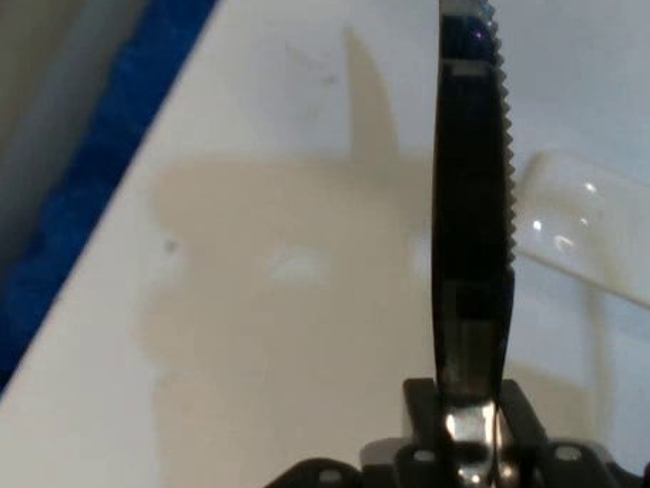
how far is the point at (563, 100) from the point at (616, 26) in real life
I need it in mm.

approximately 26 mm

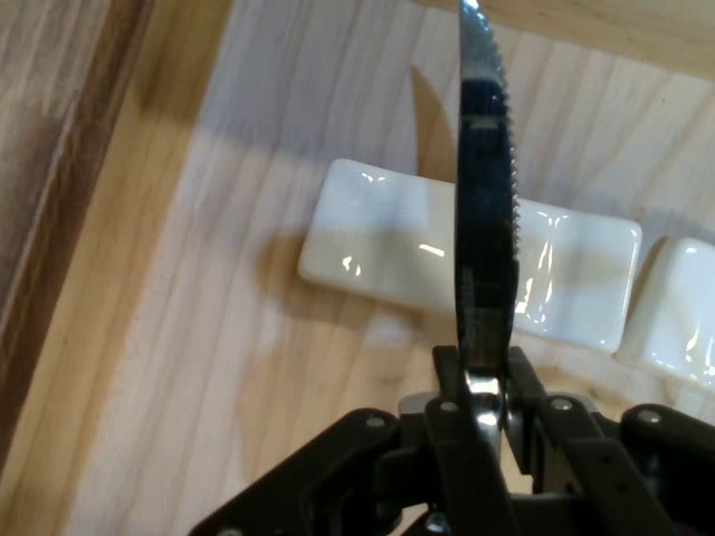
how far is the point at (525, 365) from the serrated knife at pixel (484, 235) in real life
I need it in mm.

approximately 35 mm

